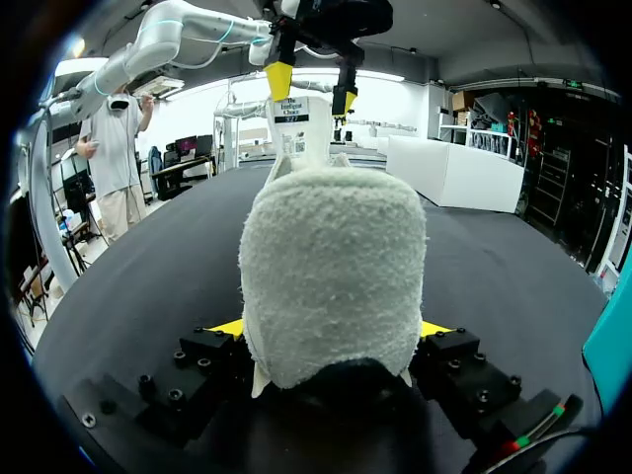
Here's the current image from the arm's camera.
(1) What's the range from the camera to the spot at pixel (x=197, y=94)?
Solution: 3.3m.
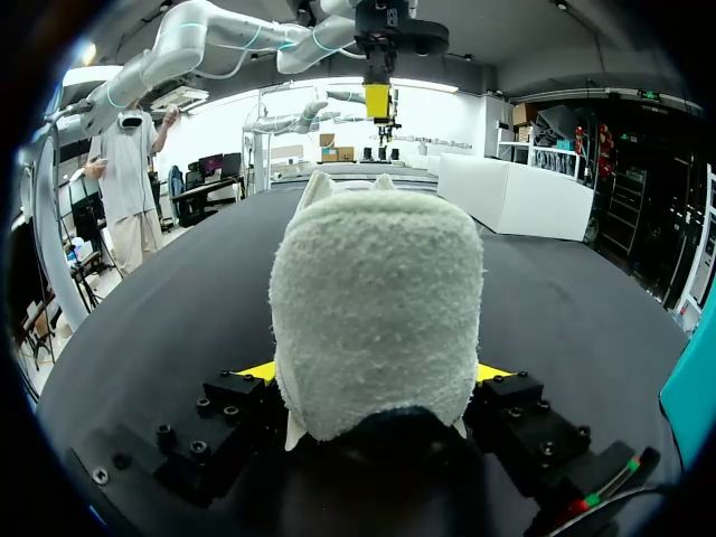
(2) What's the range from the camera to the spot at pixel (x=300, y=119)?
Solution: 1.3m.
